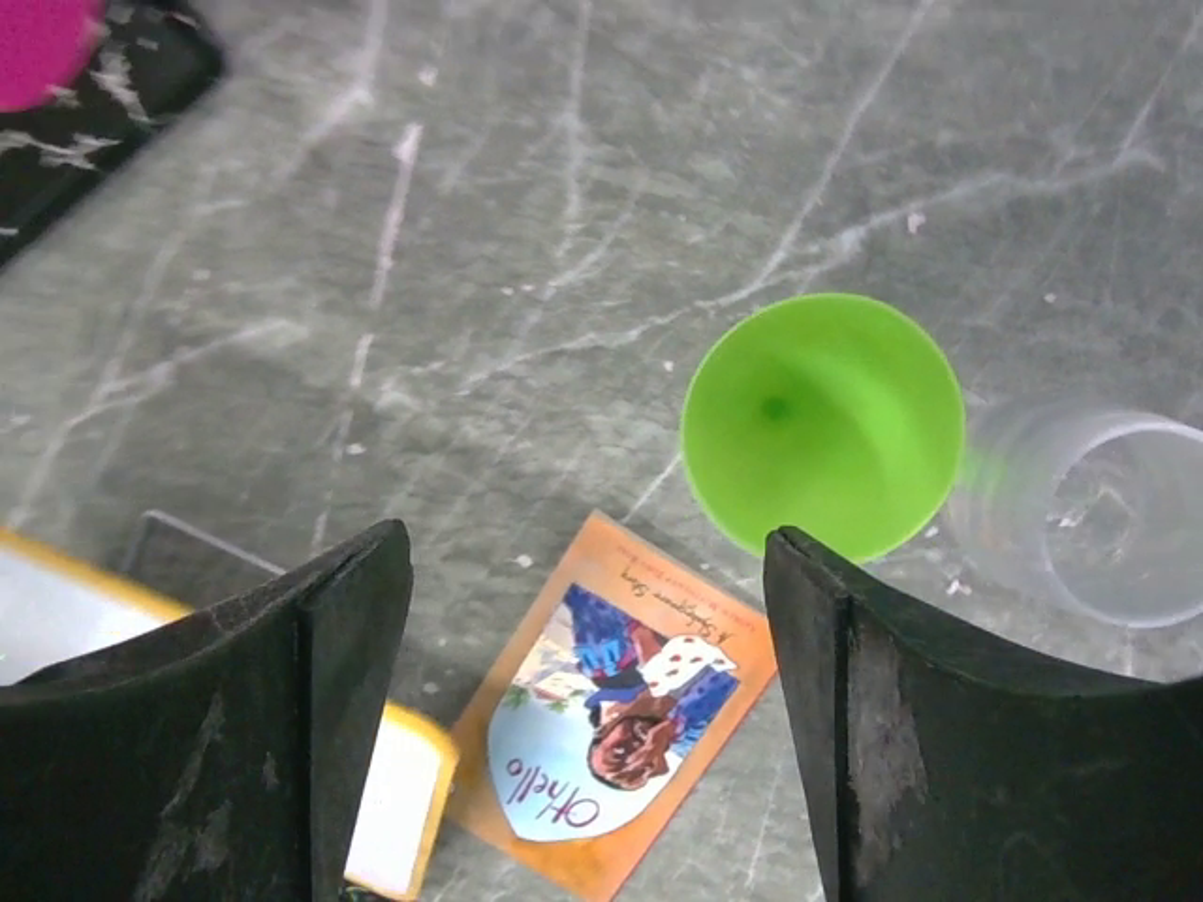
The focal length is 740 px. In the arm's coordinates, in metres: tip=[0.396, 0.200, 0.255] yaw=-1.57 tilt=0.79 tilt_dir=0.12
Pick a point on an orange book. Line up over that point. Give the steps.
Orange book: pixel (632, 668)
Going straight down, the gripper lands at: (666, 430)
Error right in the picture ~ -0.017 m
Error up in the picture ~ -0.128 m
Picture right, in the arm's axes = (cos(yaw), sin(yaw)) = (cos(-1.57), sin(-1.57)) = (0.001, -1.000)
Picture up, in the arm's axes = (-sin(yaw), cos(yaw)) = (1.000, 0.001)
Move = error right * picture right + error up * picture up = -0.017 * (0.001, -1.000) + (-0.128) * (1.000, 0.001) = (-0.128, 0.017) m
Goal = tip + move = (0.396, 0.200) + (-0.128, 0.017) = (0.268, 0.217) m
Length of the move = sqrt((-0.128)**2 + 0.017**2) = 0.129 m
Lined up before moving (within 0.02 m)? 0.129 >= 0.02, so no
